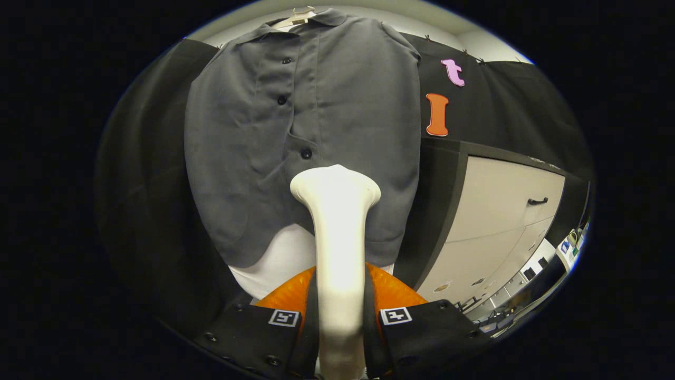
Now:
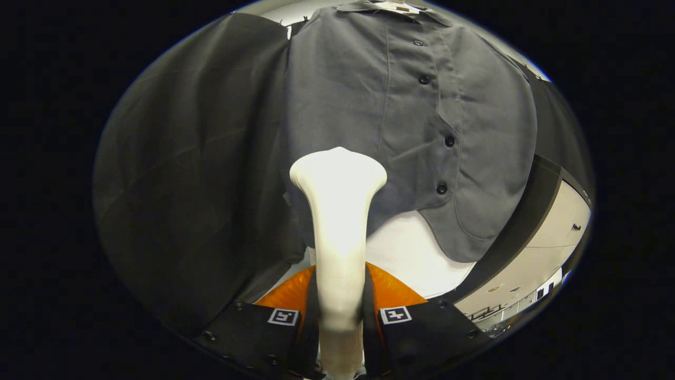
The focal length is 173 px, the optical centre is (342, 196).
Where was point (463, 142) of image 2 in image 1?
[323, 150]
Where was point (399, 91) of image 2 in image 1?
[261, 118]
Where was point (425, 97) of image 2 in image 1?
[282, 117]
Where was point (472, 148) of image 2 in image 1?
[335, 154]
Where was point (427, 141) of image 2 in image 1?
[283, 159]
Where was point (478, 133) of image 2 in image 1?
[340, 137]
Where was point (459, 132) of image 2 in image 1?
[316, 141]
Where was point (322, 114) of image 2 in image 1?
[208, 153]
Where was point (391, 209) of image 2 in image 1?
[273, 224]
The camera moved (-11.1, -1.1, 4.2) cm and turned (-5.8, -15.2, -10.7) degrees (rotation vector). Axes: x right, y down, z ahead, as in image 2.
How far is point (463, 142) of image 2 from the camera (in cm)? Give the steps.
Same point in image 1: (323, 150)
Lens distortion: too large to triangulate
Estimated depth ≈ 17.7 cm
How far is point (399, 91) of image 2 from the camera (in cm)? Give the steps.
Same point in image 1: (261, 118)
Lens distortion: too large to triangulate
Estimated depth ≈ 17.8 cm
